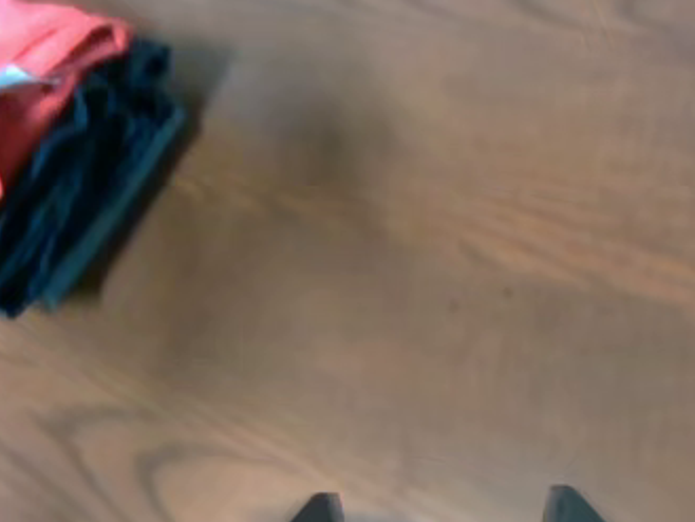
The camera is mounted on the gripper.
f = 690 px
As seen in the photo, which lies farther from the camera: the surface at (165, 425) or the surface at (457, 419)?
The surface at (165, 425).

Give me the depth of the surface at (341, 343).
Approximately 494 mm.

Find the depth of the surface at (497, 161).
Approximately 510 mm.

Is the surface at (117, 182) farther from the camera than the surface at (383, 385), or is it the other way around?
The surface at (117, 182).

